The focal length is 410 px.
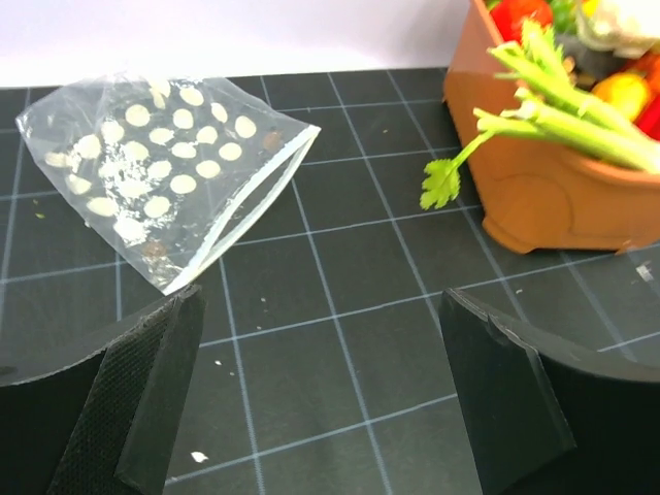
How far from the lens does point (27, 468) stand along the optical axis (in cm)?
6.3

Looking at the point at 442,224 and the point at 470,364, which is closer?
the point at 470,364

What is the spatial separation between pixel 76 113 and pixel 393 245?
0.395 meters

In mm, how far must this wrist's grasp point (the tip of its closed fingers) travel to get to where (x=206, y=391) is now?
265

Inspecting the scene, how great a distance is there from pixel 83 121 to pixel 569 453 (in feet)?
1.805

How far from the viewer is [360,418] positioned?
0.373 m

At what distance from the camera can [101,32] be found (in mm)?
524

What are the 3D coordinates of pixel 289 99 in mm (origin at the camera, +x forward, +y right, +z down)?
(599, -62, -223)

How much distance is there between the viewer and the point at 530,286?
482 millimetres

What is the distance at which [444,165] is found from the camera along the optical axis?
357 mm

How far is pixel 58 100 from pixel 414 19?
0.513m

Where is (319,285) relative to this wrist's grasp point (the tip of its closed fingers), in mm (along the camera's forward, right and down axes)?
(291, -9, 20)

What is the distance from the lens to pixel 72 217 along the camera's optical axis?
0.438 meters

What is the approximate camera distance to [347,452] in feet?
1.166

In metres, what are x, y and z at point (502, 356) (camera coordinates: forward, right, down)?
(0.097, 0.041, 0.026)

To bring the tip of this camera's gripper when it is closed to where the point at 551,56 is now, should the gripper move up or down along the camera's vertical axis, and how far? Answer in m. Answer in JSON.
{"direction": "up", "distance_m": 0.176}

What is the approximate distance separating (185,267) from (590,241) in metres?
0.466

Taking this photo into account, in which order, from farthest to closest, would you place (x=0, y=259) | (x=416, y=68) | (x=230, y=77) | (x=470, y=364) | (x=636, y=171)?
(x=416, y=68), (x=230, y=77), (x=0, y=259), (x=636, y=171), (x=470, y=364)

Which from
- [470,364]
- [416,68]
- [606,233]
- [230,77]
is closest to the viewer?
[470,364]

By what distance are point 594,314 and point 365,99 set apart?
43.0cm

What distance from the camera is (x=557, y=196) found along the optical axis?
1.335ft

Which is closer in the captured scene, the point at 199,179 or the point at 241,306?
the point at 241,306

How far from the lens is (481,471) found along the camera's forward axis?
4.47 inches

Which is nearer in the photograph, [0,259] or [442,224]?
[0,259]

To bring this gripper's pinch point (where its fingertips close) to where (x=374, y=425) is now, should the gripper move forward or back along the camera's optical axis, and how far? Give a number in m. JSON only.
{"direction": "forward", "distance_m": 0.222}

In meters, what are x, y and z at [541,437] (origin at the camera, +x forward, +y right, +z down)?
(0.080, 0.042, 0.038)

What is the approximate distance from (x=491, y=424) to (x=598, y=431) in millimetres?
44
